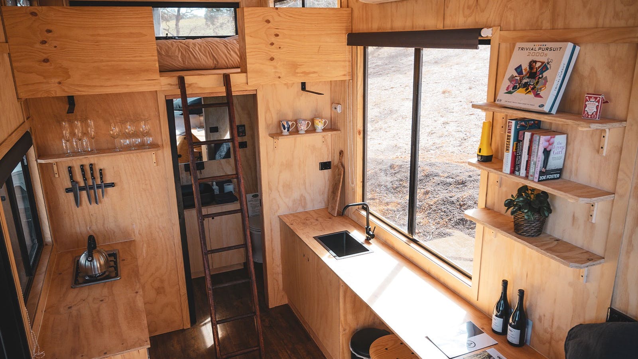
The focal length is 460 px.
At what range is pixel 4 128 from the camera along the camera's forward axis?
7.93 ft

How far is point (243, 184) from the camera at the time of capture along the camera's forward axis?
337cm

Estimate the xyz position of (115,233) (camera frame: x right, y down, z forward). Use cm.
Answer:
(-165, 43, 376)

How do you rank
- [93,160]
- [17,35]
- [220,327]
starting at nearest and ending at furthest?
[17,35] → [93,160] → [220,327]

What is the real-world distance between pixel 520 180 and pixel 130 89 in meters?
2.54

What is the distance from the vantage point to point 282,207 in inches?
167

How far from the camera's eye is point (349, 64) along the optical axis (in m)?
3.71

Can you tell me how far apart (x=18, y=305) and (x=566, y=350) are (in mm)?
2429

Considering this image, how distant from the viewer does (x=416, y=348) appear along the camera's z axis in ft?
7.75

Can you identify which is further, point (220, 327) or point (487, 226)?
point (220, 327)

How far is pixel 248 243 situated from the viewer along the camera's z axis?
3.41m

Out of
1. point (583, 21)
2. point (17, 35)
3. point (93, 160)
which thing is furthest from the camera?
point (93, 160)

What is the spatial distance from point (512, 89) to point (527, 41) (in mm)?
231

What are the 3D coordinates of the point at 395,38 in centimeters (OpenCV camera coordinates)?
(49, -90, 295)

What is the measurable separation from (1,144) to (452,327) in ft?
8.13

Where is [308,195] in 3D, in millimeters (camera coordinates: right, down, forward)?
(-94, 146, 4297)

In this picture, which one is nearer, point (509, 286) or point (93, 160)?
point (509, 286)

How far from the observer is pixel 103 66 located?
308cm

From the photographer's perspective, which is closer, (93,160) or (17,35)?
(17,35)

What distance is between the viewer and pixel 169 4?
4840 millimetres

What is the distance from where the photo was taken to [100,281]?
10.3ft

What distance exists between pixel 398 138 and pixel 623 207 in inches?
71.9

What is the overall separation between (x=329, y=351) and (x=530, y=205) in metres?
2.07
